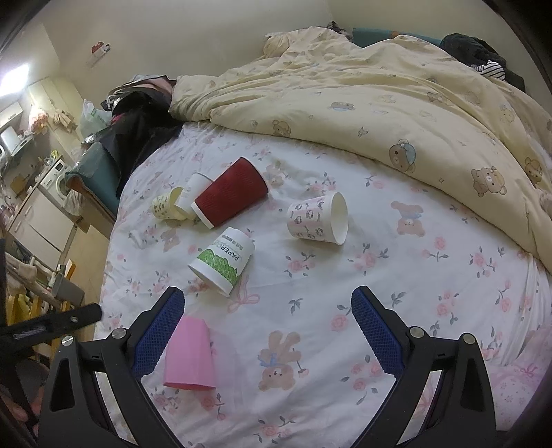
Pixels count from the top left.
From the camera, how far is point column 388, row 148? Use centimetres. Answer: About 29.0 centimetres from the camera.
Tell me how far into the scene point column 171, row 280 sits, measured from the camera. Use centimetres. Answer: Point column 171, row 280 sits about 33.7 centimetres away.
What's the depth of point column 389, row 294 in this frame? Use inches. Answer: Maybe 8.6 inches.
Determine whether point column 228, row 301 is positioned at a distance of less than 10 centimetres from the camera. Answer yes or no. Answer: No.
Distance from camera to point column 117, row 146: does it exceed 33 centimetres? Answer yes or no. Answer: Yes.
